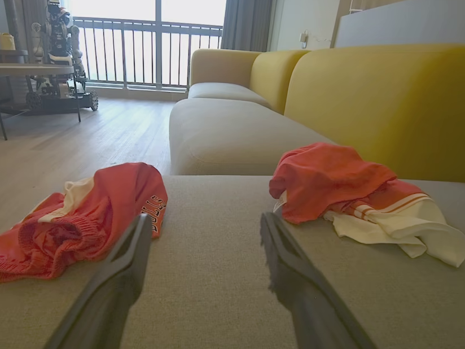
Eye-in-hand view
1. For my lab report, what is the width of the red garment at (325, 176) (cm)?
15.3 cm.
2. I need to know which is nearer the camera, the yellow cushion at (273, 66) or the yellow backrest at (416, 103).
The yellow backrest.
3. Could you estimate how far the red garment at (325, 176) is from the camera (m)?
0.375 m.
